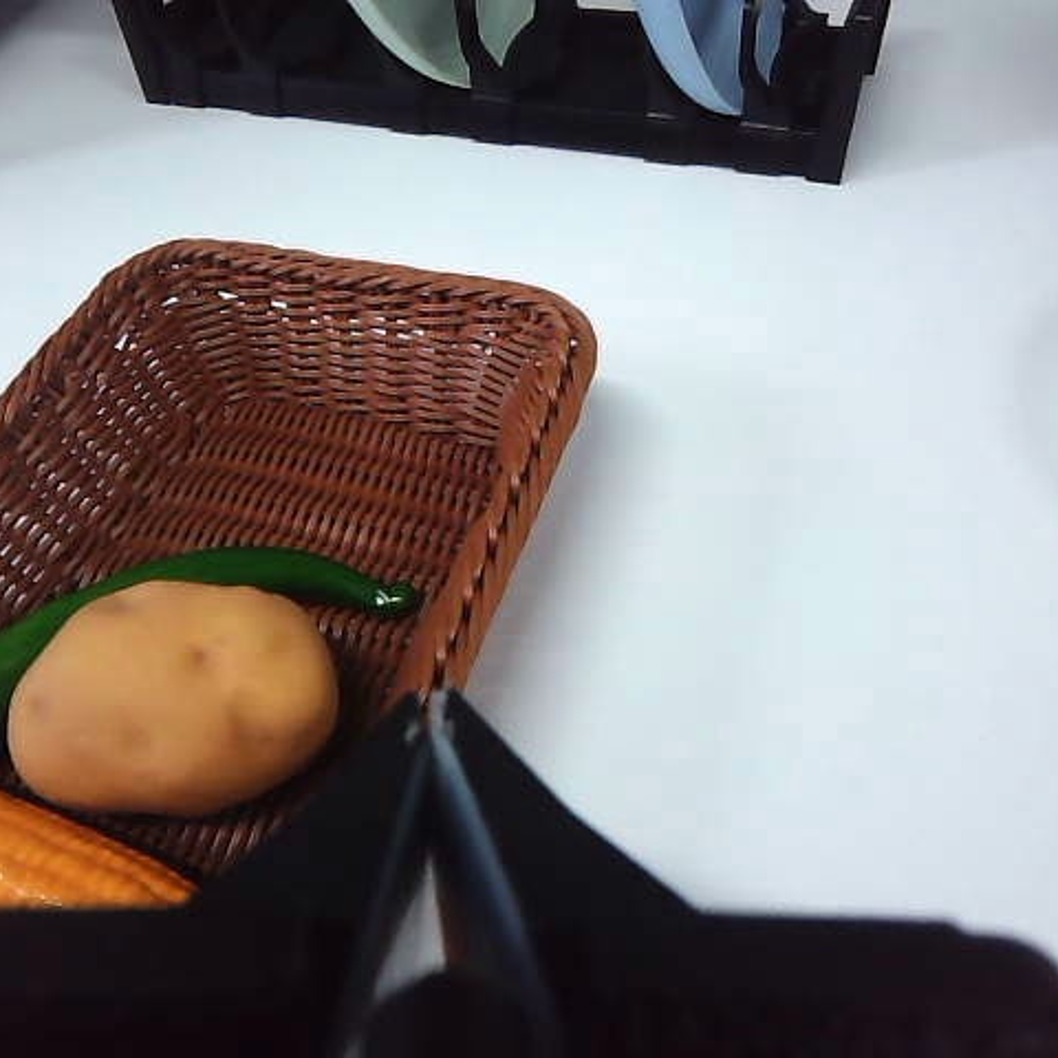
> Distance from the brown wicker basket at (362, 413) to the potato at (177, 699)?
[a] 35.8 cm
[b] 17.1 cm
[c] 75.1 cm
b
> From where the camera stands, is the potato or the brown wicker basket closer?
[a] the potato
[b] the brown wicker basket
a
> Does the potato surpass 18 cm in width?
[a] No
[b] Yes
a
